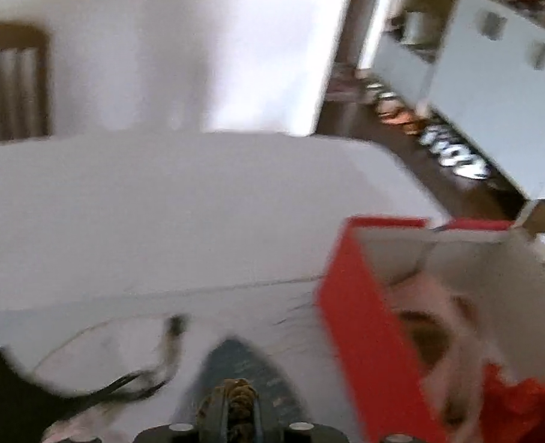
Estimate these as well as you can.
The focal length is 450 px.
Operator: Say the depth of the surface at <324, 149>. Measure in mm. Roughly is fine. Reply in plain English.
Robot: Roughly 664 mm from the viewpoint.
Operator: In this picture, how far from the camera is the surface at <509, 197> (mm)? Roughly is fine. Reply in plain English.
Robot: The depth is 2180 mm.
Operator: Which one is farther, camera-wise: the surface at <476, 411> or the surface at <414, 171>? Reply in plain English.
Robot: The surface at <414, 171>, by depth.
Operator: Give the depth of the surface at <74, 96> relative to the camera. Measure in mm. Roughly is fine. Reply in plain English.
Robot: 1159 mm or so.
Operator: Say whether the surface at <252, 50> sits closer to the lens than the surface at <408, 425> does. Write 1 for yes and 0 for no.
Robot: 0
